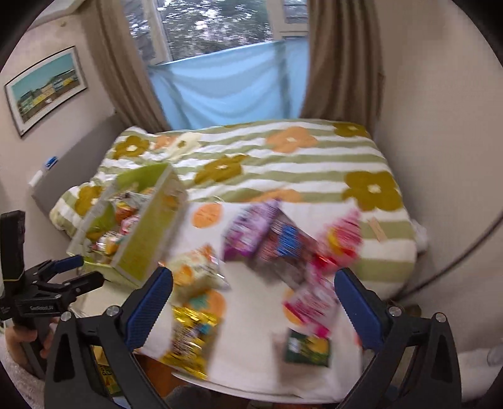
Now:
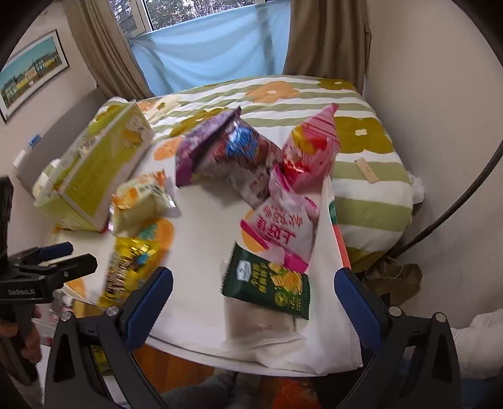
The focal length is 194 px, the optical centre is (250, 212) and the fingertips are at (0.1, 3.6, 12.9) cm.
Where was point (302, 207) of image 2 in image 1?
[330, 296]
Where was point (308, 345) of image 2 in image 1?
[329, 383]
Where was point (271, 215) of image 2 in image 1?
[307, 300]
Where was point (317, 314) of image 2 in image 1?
[337, 365]
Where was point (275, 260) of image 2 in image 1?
[311, 333]
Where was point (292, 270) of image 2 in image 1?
[321, 338]
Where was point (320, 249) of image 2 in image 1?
[341, 328]
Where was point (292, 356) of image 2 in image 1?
[318, 390]
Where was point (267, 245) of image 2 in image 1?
[304, 320]
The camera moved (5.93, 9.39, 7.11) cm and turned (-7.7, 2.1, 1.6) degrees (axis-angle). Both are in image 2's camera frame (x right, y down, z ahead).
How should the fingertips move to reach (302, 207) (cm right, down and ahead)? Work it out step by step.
In image 1: (330, 296)
Lens distortion: too large to triangulate
Depth ≈ 20.0 cm
Right of the camera ≈ 5.5 cm
Down from the camera ≈ -0.6 cm
Offset = (right, down, depth) − fingertips = (5.5, -0.6, 20.0) − (0.1, 3.6, 12.9) = (5.4, -4.2, 7.1) cm
Is that point where the fingertips would close? no
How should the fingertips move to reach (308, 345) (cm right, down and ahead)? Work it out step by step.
In image 1: (329, 383)
Lens distortion: too large to triangulate
Depth ≈ 14.1 cm
Right of the camera ≈ 5.3 cm
Down from the camera ≈ 12.1 cm
Offset = (right, down, depth) − fingertips = (5.3, 12.1, 14.1) − (0.1, 3.6, 12.9) = (5.2, 8.5, 1.2) cm
Is that point where the fingertips would close? no
